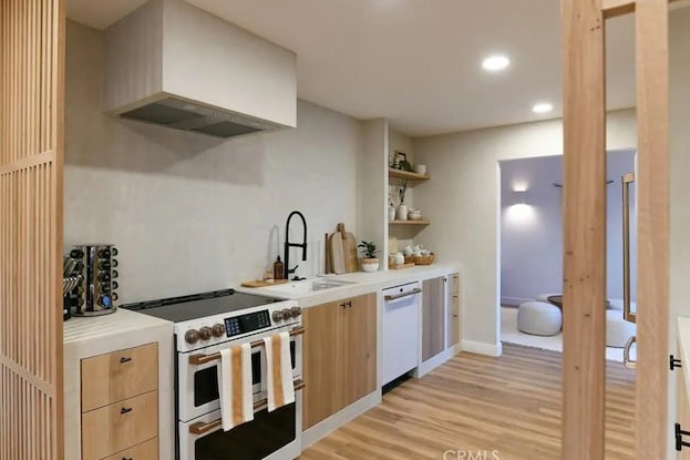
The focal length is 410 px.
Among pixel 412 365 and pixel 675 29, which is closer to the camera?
pixel 675 29

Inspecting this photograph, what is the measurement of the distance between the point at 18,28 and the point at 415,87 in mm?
2383

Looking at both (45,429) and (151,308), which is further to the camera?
(151,308)

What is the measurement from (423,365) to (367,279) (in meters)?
1.16

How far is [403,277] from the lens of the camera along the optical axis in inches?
140

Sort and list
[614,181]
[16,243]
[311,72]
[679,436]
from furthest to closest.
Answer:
[614,181] > [311,72] > [16,243] > [679,436]

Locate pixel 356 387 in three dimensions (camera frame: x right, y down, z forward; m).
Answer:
(0.08, 1.15, 3.01)

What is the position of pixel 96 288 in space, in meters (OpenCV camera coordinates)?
(-1.21, 0.29, 2.00)

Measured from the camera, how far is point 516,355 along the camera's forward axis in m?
4.42

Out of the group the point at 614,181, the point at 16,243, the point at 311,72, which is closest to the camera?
the point at 16,243

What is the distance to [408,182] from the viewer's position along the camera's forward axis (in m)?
4.84

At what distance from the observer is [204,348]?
192 centimetres

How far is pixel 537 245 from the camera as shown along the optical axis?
687cm

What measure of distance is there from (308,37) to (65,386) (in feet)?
6.56

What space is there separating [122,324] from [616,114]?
4.23 metres

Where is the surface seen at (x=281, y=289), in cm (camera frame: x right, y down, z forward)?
(-43, 41, 281)

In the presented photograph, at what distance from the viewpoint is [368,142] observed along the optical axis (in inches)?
162

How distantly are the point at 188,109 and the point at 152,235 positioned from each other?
0.79m

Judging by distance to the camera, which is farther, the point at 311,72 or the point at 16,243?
the point at 311,72

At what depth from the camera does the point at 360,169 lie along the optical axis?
413 centimetres

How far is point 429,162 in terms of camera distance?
15.9 feet

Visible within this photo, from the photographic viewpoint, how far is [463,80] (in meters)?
2.96

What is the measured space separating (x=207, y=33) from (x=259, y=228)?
4.66 feet
